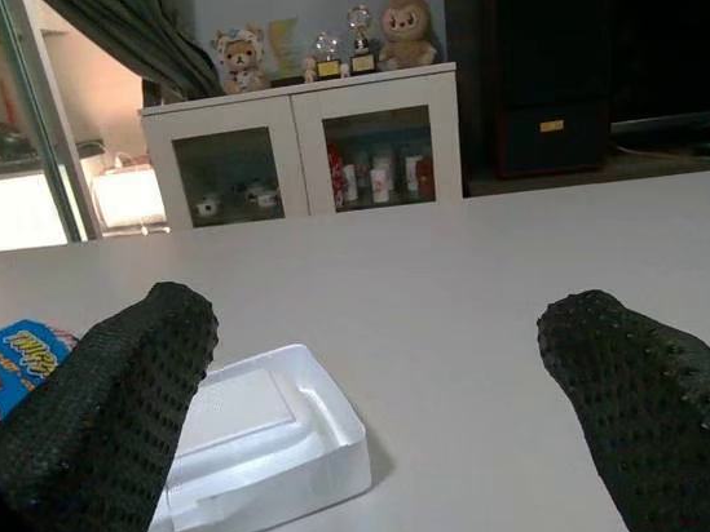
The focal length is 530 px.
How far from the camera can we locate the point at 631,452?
3.09 inches

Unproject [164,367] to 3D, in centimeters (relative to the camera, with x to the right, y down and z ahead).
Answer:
(-3.0, 1.6, 8.1)

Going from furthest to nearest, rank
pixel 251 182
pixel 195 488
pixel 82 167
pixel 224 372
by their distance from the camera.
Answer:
pixel 82 167 > pixel 251 182 > pixel 224 372 > pixel 195 488

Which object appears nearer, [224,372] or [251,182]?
[224,372]

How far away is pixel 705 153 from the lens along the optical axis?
1064 mm

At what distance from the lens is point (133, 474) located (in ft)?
0.234

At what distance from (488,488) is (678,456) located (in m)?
0.165

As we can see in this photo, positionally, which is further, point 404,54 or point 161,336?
point 404,54

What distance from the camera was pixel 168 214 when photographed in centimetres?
119.6

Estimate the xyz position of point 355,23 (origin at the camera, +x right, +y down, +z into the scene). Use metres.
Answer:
(-0.001, -0.582, 1.243)

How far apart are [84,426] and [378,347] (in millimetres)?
287

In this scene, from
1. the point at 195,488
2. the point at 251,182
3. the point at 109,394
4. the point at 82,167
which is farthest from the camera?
the point at 82,167

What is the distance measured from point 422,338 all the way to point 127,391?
28.8 centimetres

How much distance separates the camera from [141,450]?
0.073 metres

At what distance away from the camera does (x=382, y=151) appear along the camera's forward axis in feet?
3.711

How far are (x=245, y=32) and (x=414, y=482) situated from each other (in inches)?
50.12

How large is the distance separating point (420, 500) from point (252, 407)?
9.6 centimetres

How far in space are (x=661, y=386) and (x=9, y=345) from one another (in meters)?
0.366

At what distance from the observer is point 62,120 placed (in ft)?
4.901

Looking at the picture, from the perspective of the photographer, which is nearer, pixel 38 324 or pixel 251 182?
pixel 38 324

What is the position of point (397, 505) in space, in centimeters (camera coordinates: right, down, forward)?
(1.7, 9.9, 21.6)

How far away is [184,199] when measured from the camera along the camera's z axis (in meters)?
1.178

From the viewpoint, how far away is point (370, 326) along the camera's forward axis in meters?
0.374
